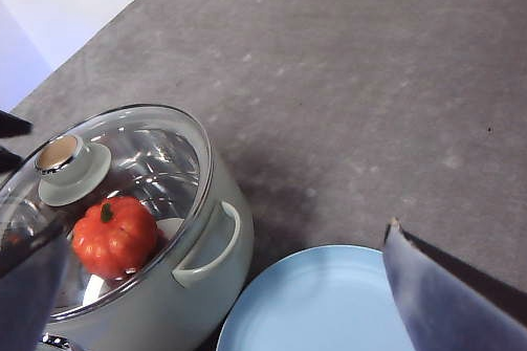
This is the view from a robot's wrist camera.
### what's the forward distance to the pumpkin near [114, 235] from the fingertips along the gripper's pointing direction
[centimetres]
Approximately 25.7 cm.

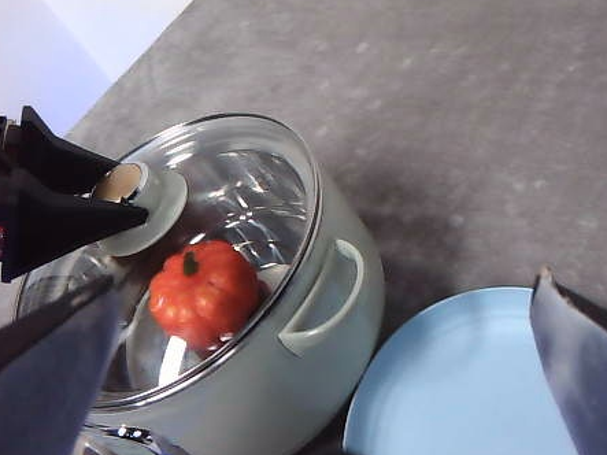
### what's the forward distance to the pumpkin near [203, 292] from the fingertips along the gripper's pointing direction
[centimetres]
Approximately 25.5 cm.

